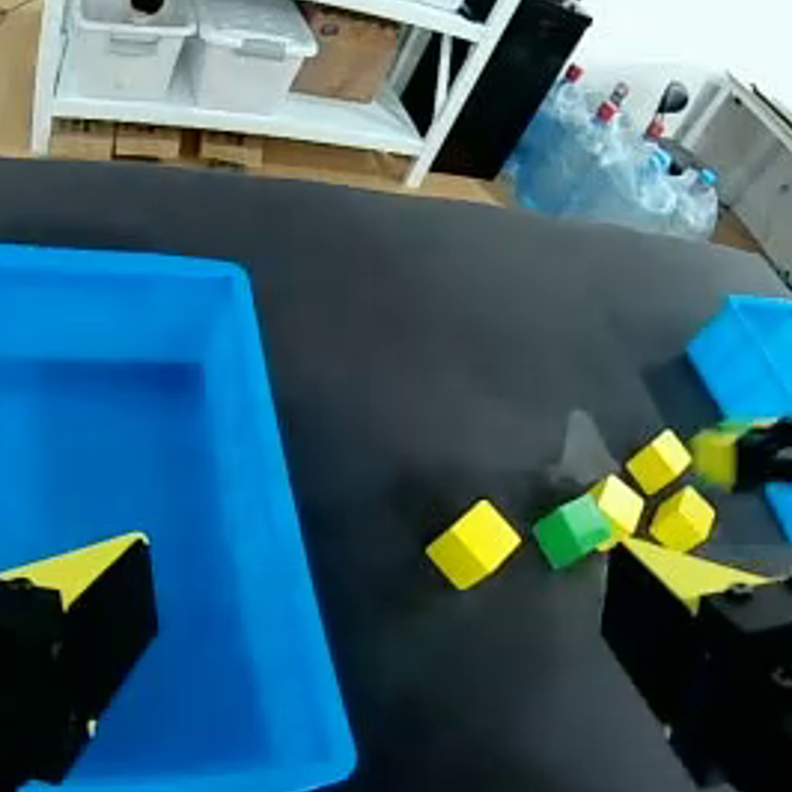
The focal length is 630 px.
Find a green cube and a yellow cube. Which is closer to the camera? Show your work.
Green cube: pixel (570, 534), depth ≈ 32.5 cm
Yellow cube: pixel (477, 543), depth ≈ 29.2 cm
Compare the depths: 29.2 < 32.5
Answer: yellow cube
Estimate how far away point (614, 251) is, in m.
0.621
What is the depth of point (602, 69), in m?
2.204
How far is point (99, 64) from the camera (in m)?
1.295
